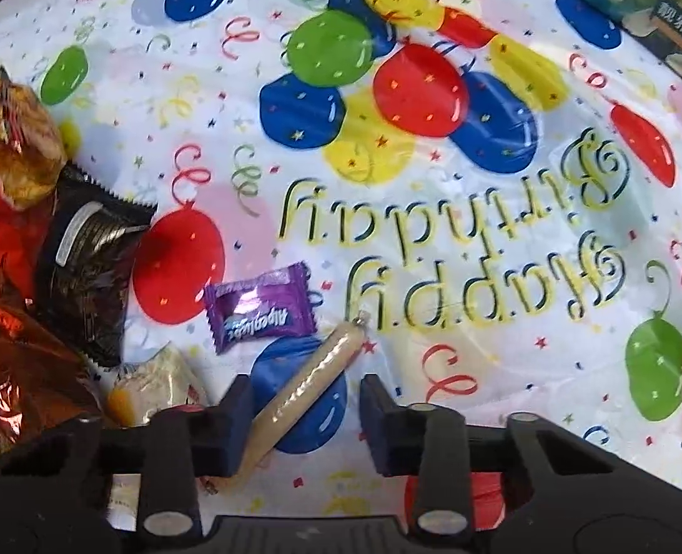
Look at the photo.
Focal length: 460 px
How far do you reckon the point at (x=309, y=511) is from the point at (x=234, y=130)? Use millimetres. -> around 165 mm
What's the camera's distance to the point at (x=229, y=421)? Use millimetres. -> around 96 mm
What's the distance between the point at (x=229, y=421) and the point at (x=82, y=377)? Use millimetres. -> around 92 mm
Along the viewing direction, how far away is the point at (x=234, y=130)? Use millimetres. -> around 203 mm
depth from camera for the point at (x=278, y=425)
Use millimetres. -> around 162 mm
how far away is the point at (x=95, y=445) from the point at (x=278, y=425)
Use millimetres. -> around 95 mm
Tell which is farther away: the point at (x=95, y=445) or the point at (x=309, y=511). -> the point at (x=309, y=511)
